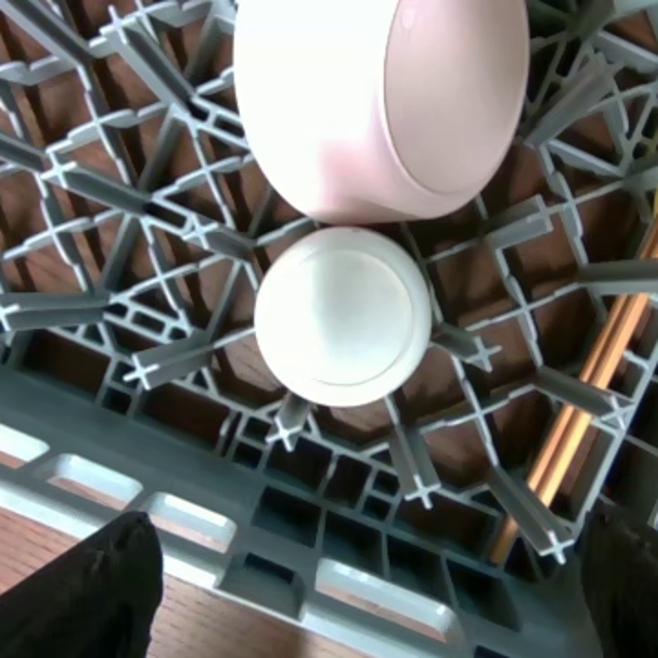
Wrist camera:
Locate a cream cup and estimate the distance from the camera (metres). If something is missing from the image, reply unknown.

<344, 315>, 0.192 meters

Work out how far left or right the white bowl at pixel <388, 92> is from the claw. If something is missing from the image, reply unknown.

right: 0.008 meters

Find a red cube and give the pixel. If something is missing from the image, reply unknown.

unknown

